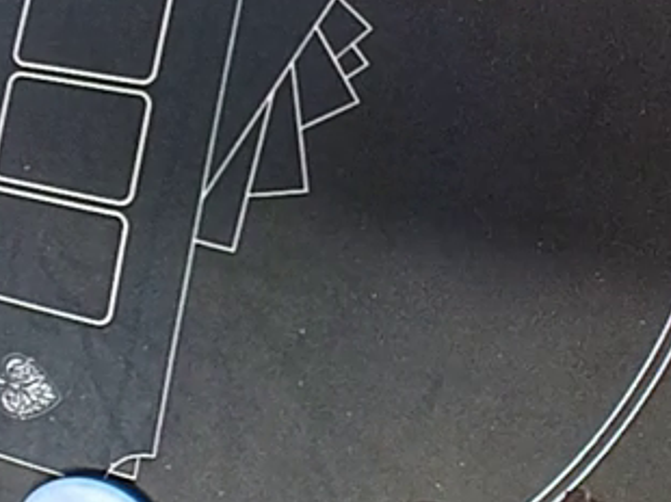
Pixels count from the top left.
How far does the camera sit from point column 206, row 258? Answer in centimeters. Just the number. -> 20.6
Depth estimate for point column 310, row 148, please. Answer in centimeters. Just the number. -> 20.4
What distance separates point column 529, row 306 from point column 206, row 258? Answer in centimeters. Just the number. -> 9.2
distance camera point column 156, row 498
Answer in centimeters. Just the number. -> 20.9
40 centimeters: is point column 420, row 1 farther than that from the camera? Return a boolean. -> False
